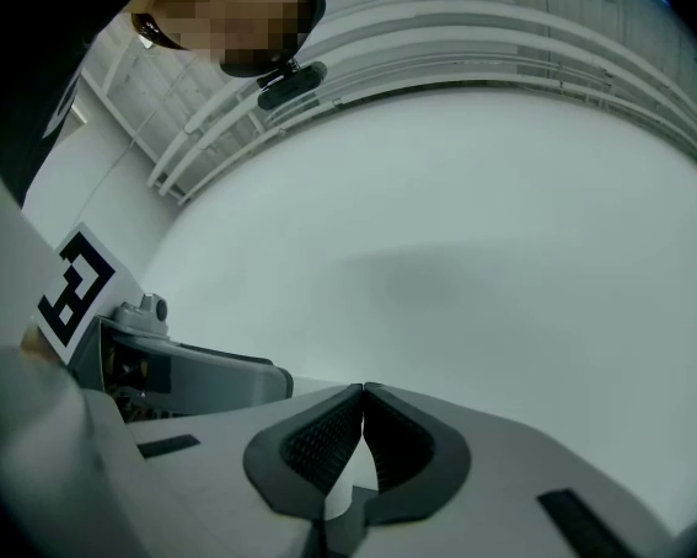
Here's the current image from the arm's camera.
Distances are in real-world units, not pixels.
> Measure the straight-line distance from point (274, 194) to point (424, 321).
Around 54.0 centimetres, point to point.
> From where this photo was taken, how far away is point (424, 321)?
It's 18.5 centimetres away.
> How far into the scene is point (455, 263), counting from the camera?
I'd estimate 20.1 centimetres.
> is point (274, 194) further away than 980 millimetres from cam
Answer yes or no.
no
